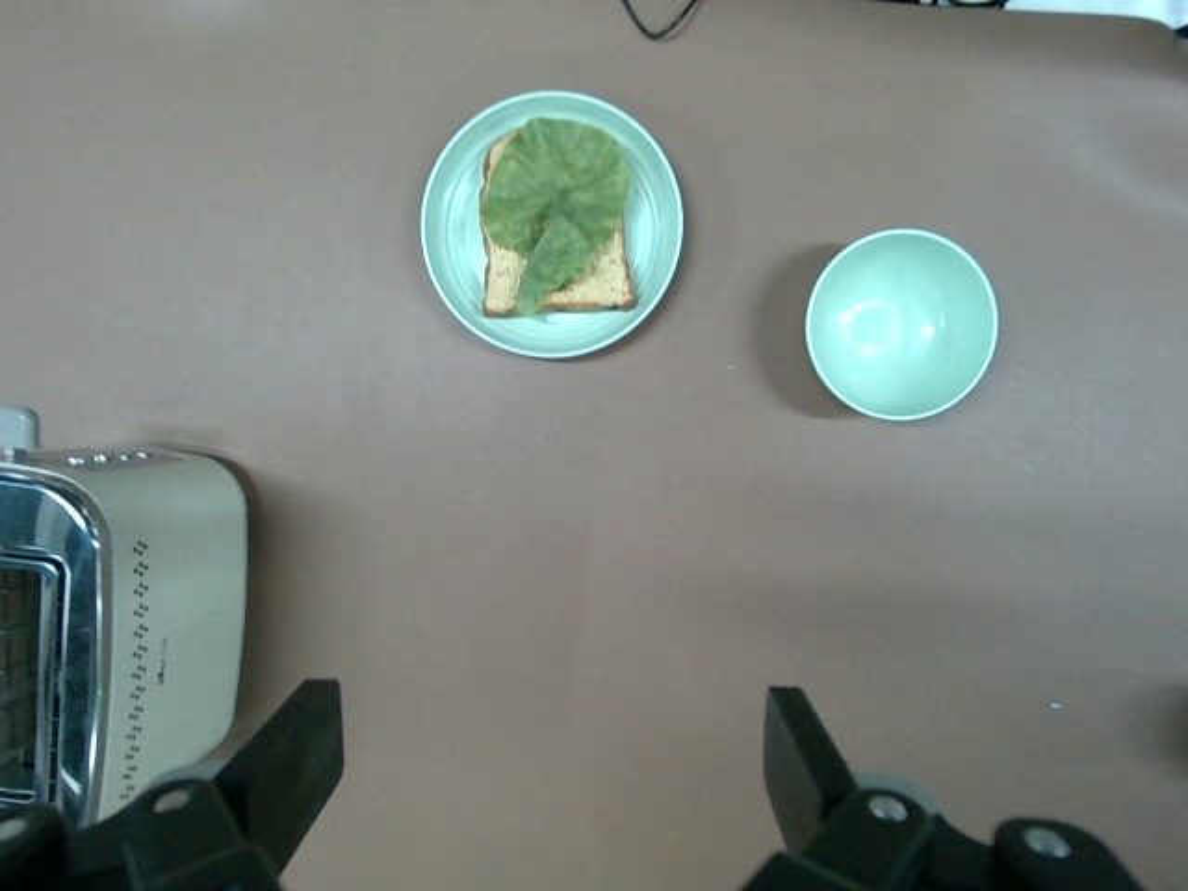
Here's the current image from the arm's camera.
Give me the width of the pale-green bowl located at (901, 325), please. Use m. Approximately 0.132 m.
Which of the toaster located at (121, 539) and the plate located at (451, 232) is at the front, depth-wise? Looks like the toaster.
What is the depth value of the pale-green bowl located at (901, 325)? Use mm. I'd estimate 549 mm.
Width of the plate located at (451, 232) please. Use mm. Around 197 mm across.
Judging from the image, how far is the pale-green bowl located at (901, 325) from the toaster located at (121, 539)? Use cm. 55.3 cm or so.
